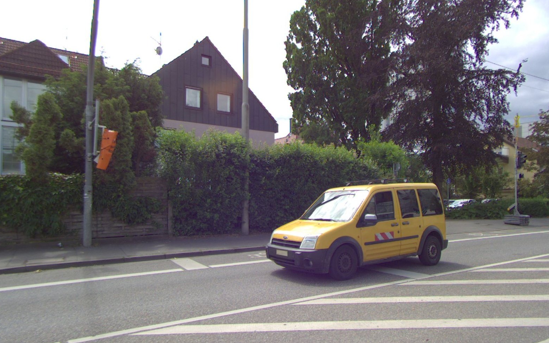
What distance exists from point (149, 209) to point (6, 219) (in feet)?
12.4

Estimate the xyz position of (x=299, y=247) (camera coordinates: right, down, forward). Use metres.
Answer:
(0.48, 1.41, 6.65)

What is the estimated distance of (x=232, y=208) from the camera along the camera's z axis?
1216 cm

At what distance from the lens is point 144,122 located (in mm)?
11203

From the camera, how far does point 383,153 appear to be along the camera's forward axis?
1834 cm

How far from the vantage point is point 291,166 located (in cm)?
1339

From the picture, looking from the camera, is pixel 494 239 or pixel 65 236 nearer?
pixel 65 236

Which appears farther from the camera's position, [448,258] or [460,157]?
[460,157]

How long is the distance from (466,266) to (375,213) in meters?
2.16

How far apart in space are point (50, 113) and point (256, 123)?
1649 centimetres

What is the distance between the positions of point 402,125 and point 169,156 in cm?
2596

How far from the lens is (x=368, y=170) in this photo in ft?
51.4

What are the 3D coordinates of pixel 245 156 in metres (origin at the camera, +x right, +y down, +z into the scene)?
(-1.07, -0.53, 12.37)

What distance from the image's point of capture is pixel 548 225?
17.8m

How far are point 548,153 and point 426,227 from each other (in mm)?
35696

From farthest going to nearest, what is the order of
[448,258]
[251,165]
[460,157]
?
[460,157]
[251,165]
[448,258]

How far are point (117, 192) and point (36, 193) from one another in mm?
2104

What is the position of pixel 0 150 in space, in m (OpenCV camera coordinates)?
(-13.69, -0.99, 16.56)

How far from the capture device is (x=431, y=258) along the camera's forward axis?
807 cm

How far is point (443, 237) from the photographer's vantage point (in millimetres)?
8185

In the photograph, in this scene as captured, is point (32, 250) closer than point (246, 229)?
Yes

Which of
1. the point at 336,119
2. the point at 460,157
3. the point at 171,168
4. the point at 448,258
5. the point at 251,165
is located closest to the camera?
the point at 448,258

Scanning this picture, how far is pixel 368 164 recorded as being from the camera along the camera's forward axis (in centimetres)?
1588
